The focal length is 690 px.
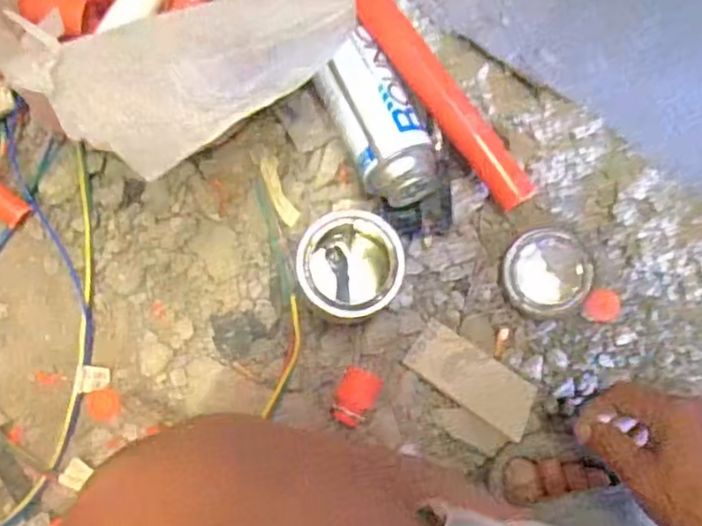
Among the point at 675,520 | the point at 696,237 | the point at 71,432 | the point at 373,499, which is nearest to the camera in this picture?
the point at 373,499

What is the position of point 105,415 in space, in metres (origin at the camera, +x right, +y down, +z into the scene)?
(-0.221, 0.137, 0.619)

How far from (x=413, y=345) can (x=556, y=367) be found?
0.126m

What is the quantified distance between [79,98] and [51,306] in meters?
0.328

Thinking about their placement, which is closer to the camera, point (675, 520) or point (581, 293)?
point (675, 520)

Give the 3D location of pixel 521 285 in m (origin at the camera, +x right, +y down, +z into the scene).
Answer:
(0.151, 0.020, 0.610)

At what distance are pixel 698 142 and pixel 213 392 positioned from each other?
1.421ft

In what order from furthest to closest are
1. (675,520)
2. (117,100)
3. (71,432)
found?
(71,432), (675,520), (117,100)

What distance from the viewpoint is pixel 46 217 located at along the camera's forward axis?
0.642 metres

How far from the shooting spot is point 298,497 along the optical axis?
0.786 feet

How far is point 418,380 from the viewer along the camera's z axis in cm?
61.4

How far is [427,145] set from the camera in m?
0.572

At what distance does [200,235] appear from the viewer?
0.649m

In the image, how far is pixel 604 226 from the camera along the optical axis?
1.921 ft

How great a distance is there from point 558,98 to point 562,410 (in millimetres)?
269

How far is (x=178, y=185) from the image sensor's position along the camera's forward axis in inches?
25.64

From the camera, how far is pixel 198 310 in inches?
25.01

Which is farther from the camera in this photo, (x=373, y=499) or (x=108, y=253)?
(x=108, y=253)

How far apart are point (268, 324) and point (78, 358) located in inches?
7.04

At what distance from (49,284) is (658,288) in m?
0.543

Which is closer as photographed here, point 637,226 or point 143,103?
point 143,103

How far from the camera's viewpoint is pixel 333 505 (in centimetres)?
24.3

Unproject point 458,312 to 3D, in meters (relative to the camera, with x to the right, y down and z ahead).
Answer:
(0.098, 0.045, 0.624)
